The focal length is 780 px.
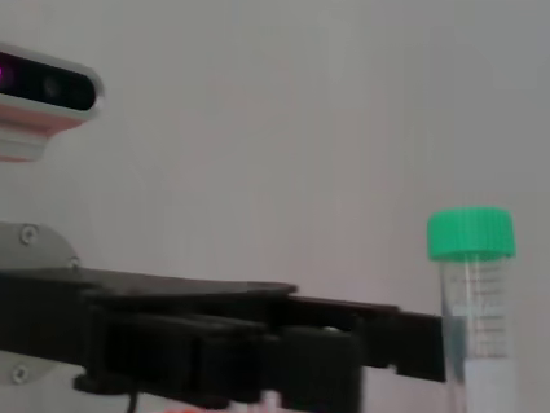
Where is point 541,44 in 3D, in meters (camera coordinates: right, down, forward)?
(0.184, -0.112, 0.535)

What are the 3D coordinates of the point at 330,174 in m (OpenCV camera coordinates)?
(0.049, -0.028, 0.684)

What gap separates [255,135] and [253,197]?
0.198 feet

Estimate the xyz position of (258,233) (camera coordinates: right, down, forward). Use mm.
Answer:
(-16, 26, 758)

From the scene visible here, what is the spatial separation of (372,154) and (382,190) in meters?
0.03

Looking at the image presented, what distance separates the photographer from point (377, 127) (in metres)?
0.64

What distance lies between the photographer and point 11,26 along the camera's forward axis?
106.5 centimetres

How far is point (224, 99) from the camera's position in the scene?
0.77m

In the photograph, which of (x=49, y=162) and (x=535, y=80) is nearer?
(x=535, y=80)

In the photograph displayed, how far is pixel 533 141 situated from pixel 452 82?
80 mm

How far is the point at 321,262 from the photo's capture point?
2.305 ft

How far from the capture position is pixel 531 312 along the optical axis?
0.56 meters

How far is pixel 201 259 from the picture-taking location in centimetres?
82.3

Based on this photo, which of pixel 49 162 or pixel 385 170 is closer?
pixel 385 170

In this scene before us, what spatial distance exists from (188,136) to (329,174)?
0.651 feet

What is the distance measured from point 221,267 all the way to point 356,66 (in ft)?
0.86

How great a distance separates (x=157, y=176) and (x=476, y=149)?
39.9 cm

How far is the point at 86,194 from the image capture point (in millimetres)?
972

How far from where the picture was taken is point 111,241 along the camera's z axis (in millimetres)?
938

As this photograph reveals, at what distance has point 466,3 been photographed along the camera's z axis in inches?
22.58
